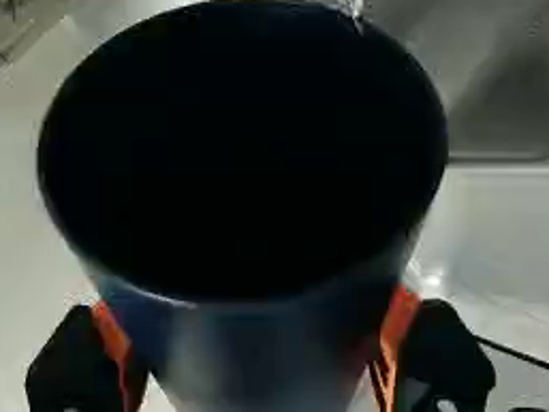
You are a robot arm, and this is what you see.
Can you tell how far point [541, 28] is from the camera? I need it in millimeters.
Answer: 387
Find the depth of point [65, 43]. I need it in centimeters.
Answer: 44.4
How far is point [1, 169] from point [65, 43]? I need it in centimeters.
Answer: 12.4
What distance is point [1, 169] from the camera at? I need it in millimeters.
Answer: 430
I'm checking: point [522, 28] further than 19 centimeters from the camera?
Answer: yep
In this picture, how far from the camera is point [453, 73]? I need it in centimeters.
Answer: 39.8
